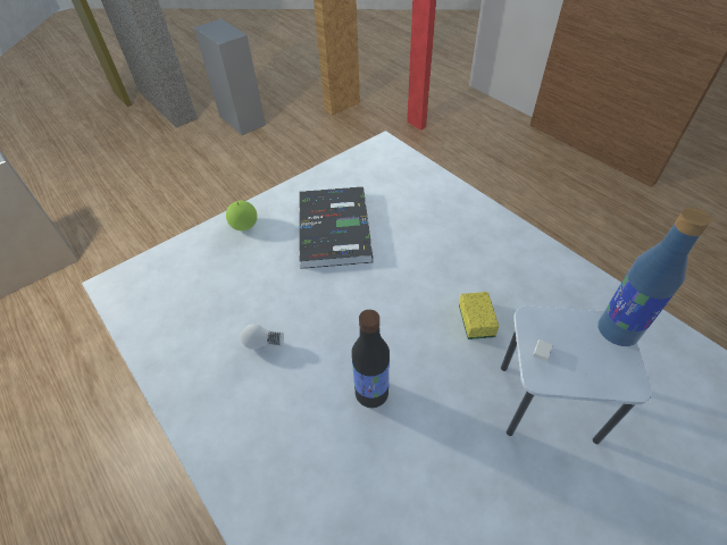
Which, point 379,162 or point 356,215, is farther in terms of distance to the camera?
point 379,162

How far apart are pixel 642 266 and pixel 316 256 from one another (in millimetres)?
629

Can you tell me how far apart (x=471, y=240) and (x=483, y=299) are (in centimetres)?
20.2

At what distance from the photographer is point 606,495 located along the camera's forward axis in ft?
2.380

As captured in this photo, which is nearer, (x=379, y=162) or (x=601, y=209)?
(x=379, y=162)

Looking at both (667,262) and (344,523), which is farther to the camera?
(344,523)

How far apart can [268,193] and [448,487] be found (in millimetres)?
808

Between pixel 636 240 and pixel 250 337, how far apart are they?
1973 millimetres

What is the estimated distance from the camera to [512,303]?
3.167ft

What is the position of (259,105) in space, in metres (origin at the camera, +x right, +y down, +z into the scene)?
(-0.607, -0.978, 2.767)

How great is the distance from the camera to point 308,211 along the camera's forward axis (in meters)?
1.127

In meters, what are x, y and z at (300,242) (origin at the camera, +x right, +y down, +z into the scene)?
(-0.141, -0.067, 1.061)

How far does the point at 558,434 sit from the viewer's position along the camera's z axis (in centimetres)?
78.9

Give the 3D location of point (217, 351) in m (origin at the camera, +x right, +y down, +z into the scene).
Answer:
(-0.281, 0.152, 0.912)

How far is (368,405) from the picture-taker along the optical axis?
82.3cm

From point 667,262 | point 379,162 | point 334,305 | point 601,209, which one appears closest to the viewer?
point 667,262

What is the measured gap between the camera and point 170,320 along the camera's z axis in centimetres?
96.3

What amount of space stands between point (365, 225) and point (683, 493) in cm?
75.4

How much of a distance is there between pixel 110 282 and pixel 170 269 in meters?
0.128

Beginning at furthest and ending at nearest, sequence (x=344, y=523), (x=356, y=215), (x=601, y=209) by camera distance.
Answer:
(x=601, y=209), (x=356, y=215), (x=344, y=523)

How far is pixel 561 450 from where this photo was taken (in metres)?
0.772

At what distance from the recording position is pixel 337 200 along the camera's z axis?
1.150 meters

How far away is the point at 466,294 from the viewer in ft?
3.073
